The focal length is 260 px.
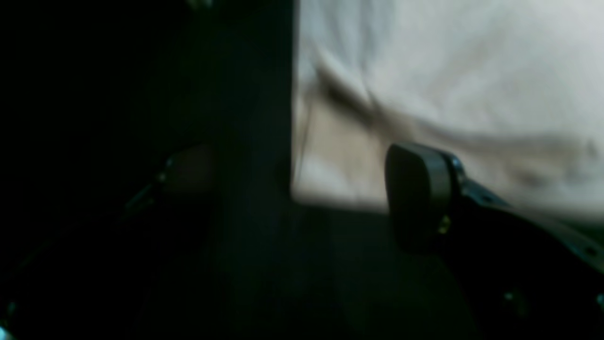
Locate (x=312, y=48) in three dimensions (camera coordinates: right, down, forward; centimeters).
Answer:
(0.4, -11.1, 23.1)

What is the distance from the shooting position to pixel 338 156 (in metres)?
0.200

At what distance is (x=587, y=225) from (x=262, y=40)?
292mm

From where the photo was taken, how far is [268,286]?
180 mm

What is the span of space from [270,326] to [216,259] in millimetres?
60

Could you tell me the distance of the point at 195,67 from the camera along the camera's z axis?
9.02 inches

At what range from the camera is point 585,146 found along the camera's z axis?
193mm

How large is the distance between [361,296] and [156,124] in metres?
0.211

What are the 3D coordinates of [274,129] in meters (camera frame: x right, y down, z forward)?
(-0.026, -0.035, 0.209)

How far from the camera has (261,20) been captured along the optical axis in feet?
0.782

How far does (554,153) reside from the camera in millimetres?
192

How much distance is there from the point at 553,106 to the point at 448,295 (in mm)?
185

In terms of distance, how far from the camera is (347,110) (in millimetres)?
209

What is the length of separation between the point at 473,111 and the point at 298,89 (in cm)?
15.0

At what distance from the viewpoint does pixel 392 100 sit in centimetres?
21.5

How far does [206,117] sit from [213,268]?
0.396ft

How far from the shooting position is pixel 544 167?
0.189m

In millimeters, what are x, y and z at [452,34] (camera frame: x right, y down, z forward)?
(134, -127, 234)
